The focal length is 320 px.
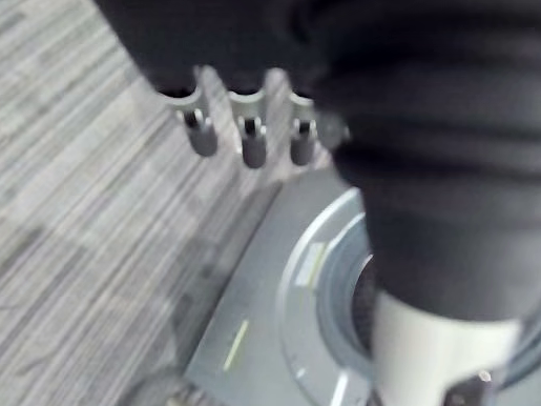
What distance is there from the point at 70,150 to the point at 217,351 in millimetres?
446

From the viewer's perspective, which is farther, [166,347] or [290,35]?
[166,347]

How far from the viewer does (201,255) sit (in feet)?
2.292

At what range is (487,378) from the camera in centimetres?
6.2

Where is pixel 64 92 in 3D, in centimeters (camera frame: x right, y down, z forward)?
(-35.3, -18.9, 56.0)

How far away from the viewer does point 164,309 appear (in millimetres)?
630

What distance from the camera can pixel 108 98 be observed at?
0.606 metres

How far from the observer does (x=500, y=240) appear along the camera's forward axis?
4.9 centimetres

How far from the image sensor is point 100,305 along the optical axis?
558 millimetres

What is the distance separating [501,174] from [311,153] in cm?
12.9

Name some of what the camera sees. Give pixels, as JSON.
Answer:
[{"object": "washer drum", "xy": [371, 297]}]

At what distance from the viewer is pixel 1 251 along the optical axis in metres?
0.480

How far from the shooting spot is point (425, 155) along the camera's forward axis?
0.053 m

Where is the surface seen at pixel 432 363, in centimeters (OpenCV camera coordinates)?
(3.5, 3.5, 6.7)

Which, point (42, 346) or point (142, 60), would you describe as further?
point (42, 346)

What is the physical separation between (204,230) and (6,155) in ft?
1.186

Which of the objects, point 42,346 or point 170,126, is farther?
point 170,126

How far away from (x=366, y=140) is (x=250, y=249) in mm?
683
